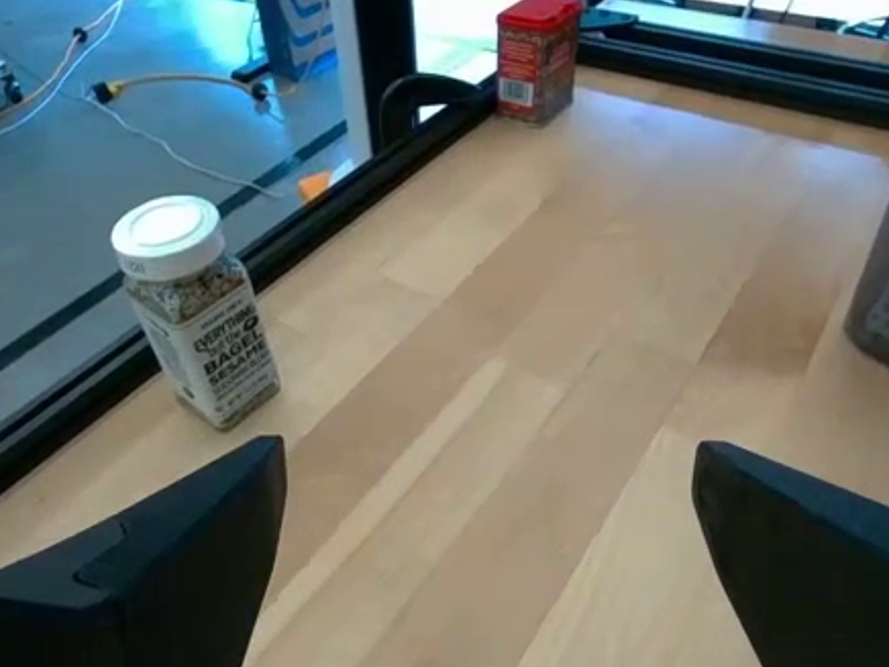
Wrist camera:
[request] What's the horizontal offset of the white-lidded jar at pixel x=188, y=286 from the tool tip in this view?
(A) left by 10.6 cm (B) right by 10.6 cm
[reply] A
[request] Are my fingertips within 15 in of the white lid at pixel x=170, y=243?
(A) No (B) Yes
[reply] B
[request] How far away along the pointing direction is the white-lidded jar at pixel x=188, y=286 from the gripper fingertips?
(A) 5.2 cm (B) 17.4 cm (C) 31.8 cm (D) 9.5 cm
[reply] B
